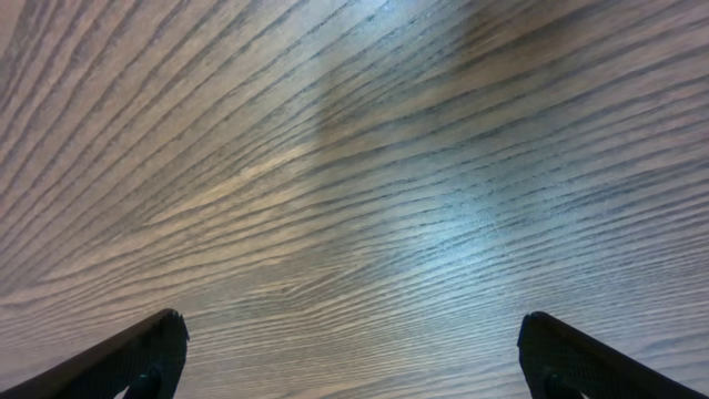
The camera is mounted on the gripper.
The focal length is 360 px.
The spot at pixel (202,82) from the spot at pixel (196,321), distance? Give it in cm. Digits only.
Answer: 17.4
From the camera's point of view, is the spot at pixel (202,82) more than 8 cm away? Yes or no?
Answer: yes
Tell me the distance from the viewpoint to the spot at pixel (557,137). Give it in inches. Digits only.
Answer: 5.4
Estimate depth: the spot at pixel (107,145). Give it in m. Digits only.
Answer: 0.189
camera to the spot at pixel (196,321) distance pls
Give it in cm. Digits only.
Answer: 25.4
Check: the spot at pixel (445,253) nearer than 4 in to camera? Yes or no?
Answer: no
